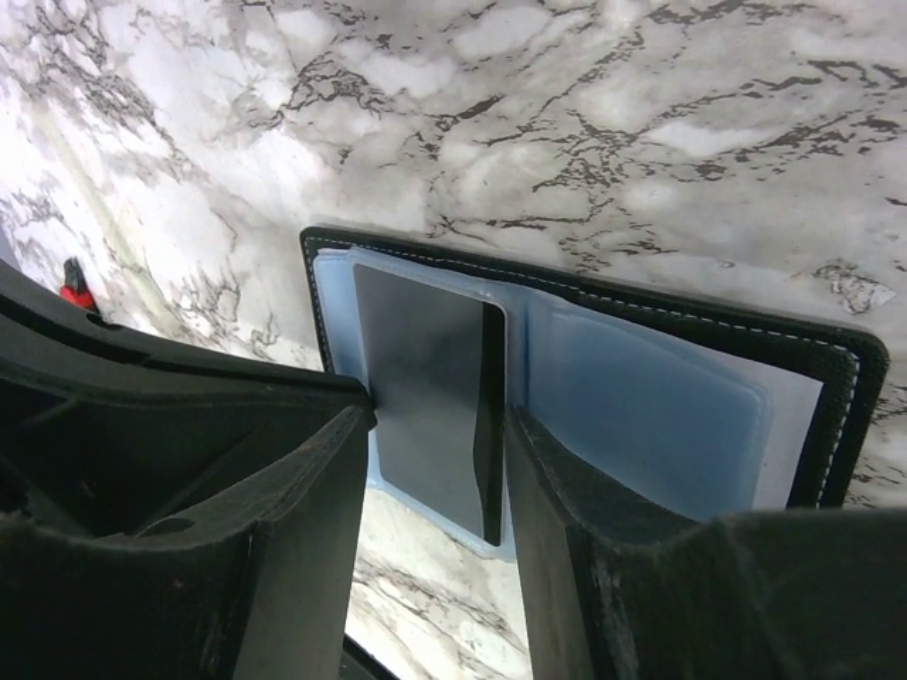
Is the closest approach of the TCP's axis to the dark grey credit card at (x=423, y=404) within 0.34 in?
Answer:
no
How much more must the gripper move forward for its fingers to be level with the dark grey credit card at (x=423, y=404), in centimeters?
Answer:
1.7
